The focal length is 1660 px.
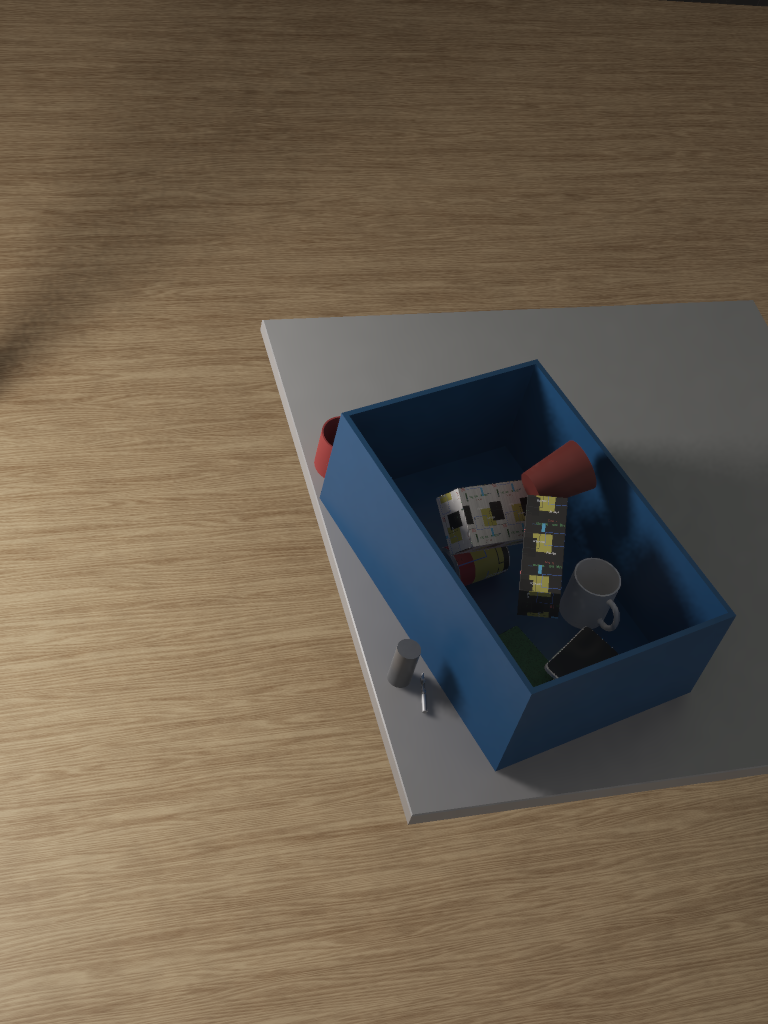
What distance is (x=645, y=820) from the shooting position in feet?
11.742

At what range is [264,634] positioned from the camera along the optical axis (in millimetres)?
3698

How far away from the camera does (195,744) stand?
348.1 cm

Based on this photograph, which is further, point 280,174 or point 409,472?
point 280,174

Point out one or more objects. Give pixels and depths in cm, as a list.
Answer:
- box (483,516): 273.5 cm

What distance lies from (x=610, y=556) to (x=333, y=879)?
0.949 meters

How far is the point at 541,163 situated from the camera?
197.78 inches

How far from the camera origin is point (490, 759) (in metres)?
2.622

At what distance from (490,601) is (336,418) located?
42.7cm

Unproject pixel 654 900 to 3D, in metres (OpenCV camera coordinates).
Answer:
(0.564, 0.811, 3.456)

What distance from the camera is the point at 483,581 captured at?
9.387 ft

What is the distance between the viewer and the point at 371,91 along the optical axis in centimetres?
509.0

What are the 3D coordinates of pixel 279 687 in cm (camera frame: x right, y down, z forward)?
(-22.8, 38.3, 361.5)

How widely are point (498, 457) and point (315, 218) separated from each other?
1.795 metres

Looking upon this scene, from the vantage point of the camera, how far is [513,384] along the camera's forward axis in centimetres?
293.4

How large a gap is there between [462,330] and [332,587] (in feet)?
2.673

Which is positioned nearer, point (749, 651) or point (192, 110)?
point (749, 651)
